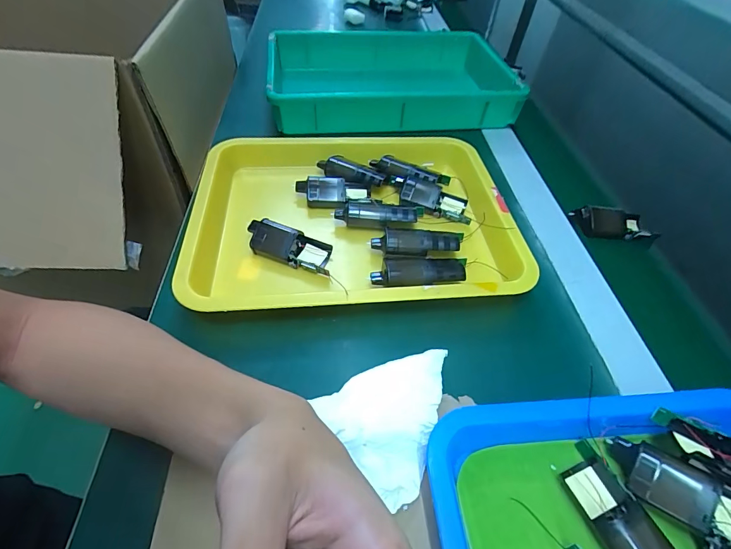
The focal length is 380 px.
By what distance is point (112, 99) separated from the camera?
0.342 metres

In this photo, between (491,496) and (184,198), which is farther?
(184,198)

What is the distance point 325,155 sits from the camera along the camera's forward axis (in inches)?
19.15

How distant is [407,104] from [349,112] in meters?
0.082

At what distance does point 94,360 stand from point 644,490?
0.363 meters

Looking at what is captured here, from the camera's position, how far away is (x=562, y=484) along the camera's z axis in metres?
0.259

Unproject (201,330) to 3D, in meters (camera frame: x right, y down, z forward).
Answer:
(-0.143, 0.049, 0.330)

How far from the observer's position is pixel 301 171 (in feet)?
1.609

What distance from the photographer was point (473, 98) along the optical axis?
0.536 metres

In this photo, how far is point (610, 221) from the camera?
0.445 metres

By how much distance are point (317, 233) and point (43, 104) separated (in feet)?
0.887

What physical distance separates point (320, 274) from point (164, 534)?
0.227m

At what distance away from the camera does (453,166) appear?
501 mm

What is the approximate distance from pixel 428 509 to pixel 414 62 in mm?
722

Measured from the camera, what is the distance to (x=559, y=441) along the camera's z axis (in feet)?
0.899

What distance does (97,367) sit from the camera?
0.791ft

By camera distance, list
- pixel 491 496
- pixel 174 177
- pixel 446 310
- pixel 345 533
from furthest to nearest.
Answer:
1. pixel 174 177
2. pixel 446 310
3. pixel 491 496
4. pixel 345 533

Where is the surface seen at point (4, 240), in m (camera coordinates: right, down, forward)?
(-0.339, -0.032, 0.357)

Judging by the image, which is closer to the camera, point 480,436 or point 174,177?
point 480,436

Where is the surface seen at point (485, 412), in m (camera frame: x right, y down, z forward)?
(0.082, 0.094, 0.258)

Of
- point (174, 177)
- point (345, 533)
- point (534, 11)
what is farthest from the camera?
point (534, 11)

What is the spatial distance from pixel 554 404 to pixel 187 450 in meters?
0.236

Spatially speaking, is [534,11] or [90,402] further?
[534,11]
